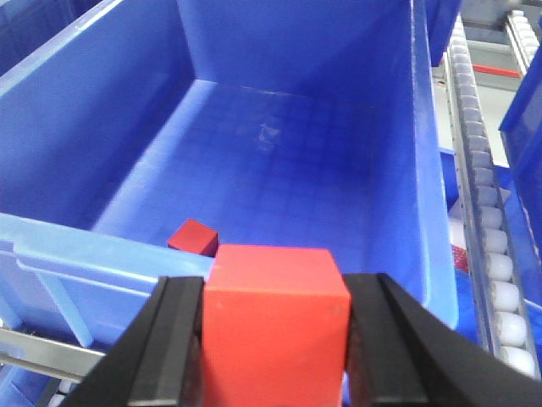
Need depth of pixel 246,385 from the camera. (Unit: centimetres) Maybe 10.0 centimetres.
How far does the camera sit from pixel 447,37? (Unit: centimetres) I'd say 65.9 centimetres.
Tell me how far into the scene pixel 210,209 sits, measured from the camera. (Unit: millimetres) It's 477 millimetres away.
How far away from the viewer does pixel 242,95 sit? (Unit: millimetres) 649 millimetres or so.
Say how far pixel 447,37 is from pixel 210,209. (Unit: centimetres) My estimate is 46.9 centimetres.
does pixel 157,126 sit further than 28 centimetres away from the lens Yes.
